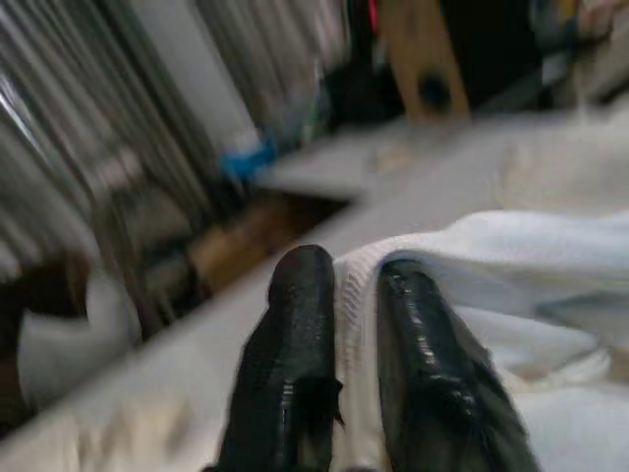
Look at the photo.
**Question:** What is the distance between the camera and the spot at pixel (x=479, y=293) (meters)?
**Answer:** 0.100 m

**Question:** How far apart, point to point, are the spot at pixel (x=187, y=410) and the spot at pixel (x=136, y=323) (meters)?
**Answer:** 0.758 m

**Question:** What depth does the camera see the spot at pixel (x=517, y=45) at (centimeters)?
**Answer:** 88.3 cm

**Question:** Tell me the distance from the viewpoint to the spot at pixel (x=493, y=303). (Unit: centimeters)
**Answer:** 10.3 cm

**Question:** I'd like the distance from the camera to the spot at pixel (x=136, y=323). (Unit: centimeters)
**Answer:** 113.5 cm

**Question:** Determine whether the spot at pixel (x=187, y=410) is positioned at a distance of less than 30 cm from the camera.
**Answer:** no

